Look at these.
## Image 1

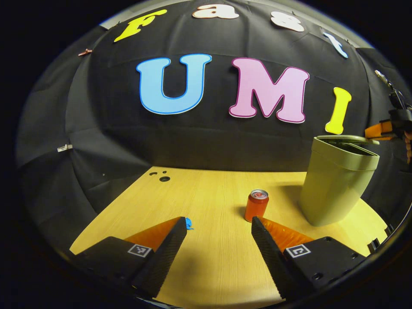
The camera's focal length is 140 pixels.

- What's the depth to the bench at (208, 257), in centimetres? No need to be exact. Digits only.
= 25
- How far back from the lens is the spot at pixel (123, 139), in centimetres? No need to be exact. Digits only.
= 63
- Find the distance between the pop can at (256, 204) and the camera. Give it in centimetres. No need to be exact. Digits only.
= 34
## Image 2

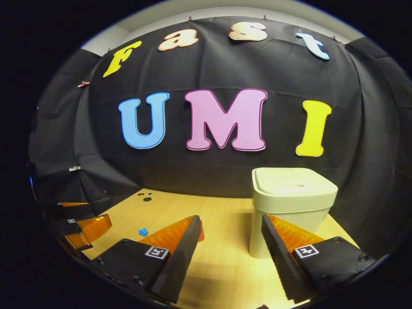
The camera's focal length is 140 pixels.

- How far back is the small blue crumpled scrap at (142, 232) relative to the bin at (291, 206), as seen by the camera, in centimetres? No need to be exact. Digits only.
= 24
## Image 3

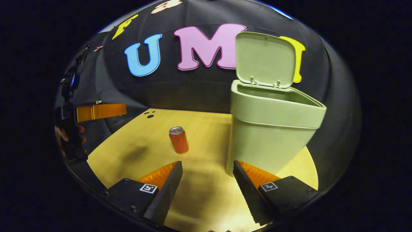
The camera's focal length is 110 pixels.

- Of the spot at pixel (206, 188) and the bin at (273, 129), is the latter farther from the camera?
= no
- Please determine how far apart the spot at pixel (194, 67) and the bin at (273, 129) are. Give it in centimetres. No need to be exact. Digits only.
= 48
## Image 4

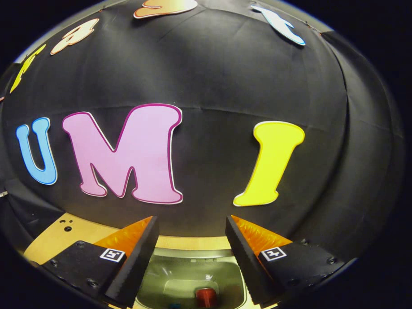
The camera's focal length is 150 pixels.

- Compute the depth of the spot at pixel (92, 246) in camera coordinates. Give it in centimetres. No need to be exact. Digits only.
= 5
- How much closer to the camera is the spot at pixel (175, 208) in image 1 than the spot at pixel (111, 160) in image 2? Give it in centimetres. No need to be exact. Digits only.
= 28
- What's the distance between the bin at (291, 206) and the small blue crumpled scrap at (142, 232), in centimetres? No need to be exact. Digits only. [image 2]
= 56
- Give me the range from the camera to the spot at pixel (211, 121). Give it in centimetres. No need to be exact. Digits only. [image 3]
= 62
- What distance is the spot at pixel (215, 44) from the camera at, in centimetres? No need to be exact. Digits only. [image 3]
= 35
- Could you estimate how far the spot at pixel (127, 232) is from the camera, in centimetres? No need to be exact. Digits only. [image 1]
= 31
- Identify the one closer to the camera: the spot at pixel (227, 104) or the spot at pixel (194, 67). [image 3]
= spot at pixel (194, 67)
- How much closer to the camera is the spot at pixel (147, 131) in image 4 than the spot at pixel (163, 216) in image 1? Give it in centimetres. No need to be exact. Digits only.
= 10
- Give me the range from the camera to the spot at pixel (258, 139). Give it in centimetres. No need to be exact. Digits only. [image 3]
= 17
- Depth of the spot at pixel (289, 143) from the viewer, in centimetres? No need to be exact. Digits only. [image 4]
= 34
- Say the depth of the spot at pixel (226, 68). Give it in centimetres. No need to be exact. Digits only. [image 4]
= 26
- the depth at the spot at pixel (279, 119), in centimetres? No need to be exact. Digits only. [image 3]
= 13
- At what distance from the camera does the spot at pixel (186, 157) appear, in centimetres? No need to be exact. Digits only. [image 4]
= 33
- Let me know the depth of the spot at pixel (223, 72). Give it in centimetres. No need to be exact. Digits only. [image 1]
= 47
